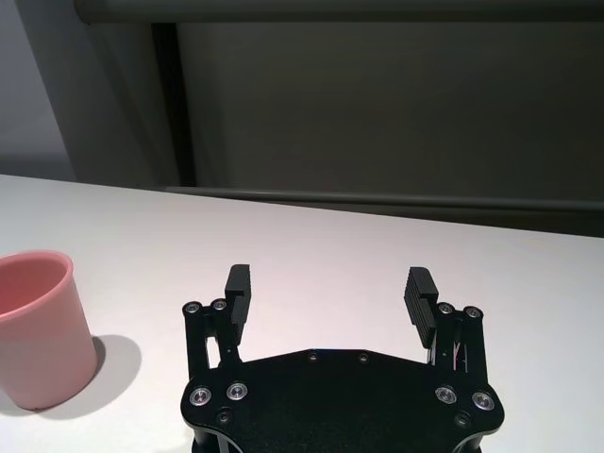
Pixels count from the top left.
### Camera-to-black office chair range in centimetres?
No black office chair in view, so I can't say.

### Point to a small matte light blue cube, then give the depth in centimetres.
I can't tell, because I don't see any small matte light blue cube.

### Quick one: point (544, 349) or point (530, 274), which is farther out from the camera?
Point (530, 274)

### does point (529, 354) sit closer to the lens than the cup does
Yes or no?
No

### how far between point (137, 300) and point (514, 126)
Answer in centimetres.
About 83.8cm

